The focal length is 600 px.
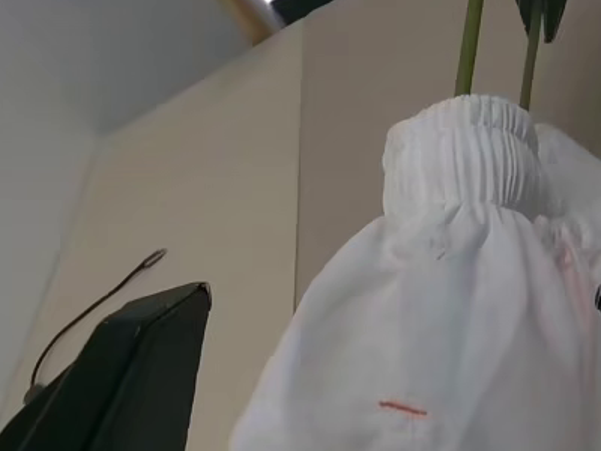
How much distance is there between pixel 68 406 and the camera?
66 millimetres

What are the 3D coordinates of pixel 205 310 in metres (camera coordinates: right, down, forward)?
(-0.016, 0.015, 0.103)

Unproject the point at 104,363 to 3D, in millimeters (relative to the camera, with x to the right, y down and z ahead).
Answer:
(-23, 16, 71)

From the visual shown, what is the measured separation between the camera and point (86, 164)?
89.5 centimetres

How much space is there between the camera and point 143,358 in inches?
2.89

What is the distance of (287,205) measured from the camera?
54.5 cm

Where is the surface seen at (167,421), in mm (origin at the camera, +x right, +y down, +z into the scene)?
(-18, 26, 79)

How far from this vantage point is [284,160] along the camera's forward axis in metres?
0.596

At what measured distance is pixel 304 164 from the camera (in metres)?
0.571

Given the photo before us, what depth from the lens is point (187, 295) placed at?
0.094 m

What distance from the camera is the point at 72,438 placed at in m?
0.062

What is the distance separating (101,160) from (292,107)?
0.363 meters

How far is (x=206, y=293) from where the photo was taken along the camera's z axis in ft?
0.341
